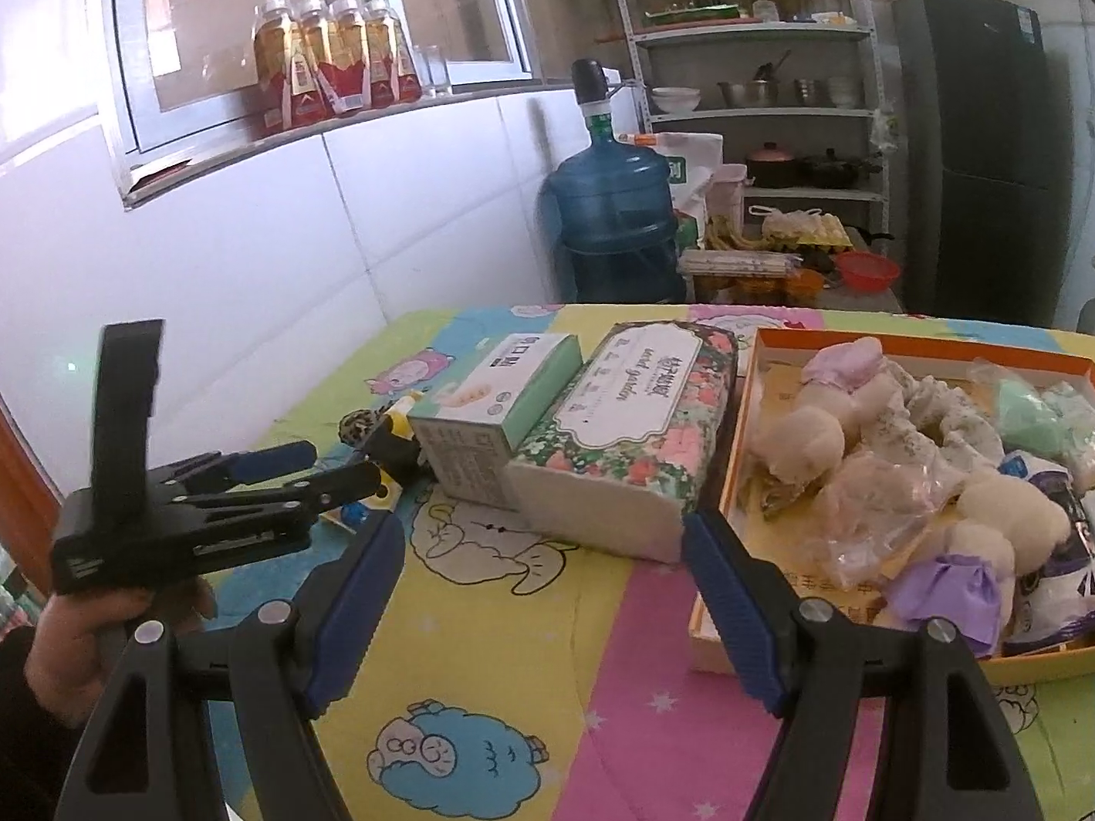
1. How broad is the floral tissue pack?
I'd say 83 mm.
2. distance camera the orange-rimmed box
Close to 243 mm.
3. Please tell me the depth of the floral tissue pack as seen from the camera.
Maybe 208 mm.
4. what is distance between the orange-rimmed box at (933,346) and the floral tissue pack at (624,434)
That's roughly 237 mm.
